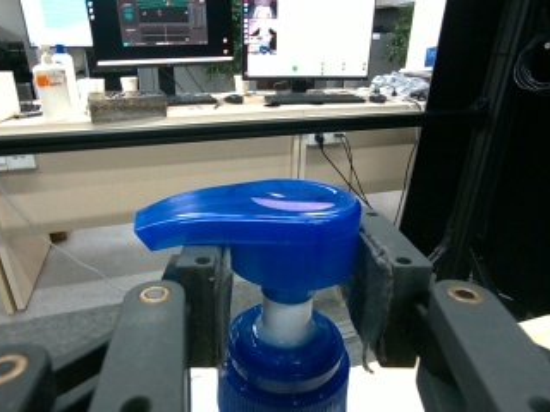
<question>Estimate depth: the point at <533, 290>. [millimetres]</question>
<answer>1248</answer>
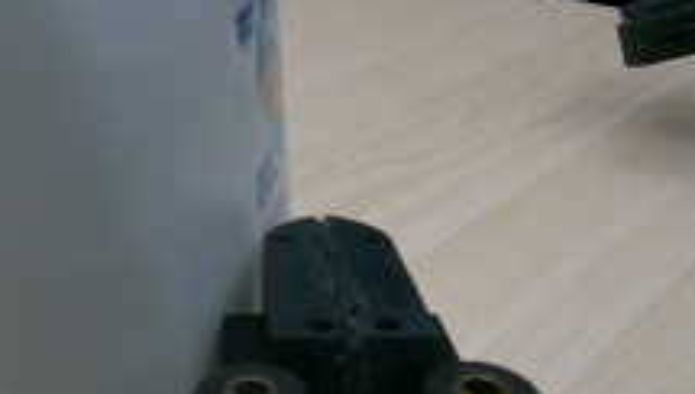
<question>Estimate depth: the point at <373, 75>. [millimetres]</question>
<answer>499</answer>
